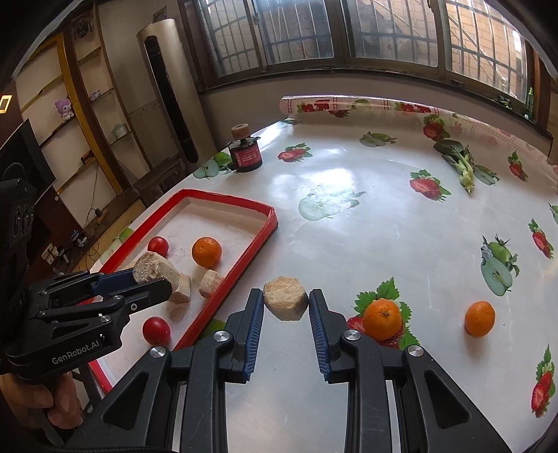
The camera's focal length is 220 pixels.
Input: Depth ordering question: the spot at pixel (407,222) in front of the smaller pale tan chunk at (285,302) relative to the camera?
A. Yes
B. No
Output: B
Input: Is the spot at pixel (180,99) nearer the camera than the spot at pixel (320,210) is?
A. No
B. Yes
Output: A
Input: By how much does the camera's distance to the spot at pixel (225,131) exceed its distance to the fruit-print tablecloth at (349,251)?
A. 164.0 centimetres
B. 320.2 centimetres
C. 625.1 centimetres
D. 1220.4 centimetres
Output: A
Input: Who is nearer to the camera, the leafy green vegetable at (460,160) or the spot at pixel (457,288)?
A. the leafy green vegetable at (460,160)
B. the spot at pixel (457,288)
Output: B
